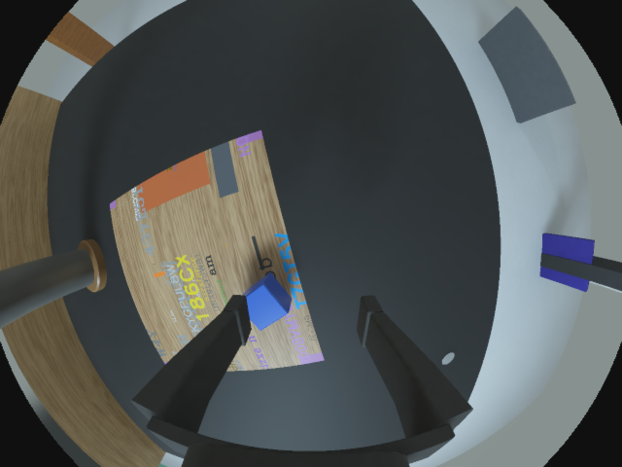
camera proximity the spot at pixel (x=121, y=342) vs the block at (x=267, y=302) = the block at (x=267, y=302)
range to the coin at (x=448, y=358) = 8.7 in
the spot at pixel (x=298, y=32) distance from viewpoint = 7.0 in
